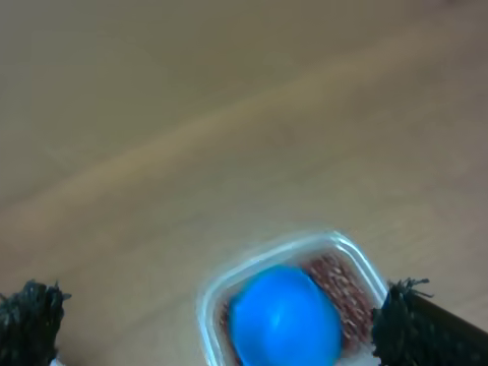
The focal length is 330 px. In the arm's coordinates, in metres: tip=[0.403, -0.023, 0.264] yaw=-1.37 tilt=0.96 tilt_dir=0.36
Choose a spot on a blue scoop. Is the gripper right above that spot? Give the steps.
Blue scoop: pixel (284, 324)
Going straight down, the gripper lands at: (277, 346)
Offset right in the picture ≈ 0.007 m
Offset up in the picture ≈ 0.017 m
Picture right, in the arm's axes = (cos(yaw), sin(yaw)) = (cos(-1.37), sin(-1.37)) = (0.199, -0.980)
Picture up, in the arm's axes = (-sin(yaw), cos(yaw)) = (0.980, 0.199)
Move = offset right × picture right + offset up × picture up = 0.007 × (0.199, -0.980) + 0.017 × (0.980, 0.199) = (0.018, -0.003) m
Target = tip + move = (0.403, -0.023) + (0.018, -0.003) = (0.421, -0.026) m
Length of the move = √(0.018² + (-0.003)²) = 0.018 m
Lined up (within 0.02 m)? 0.018 < 0.02, so yes
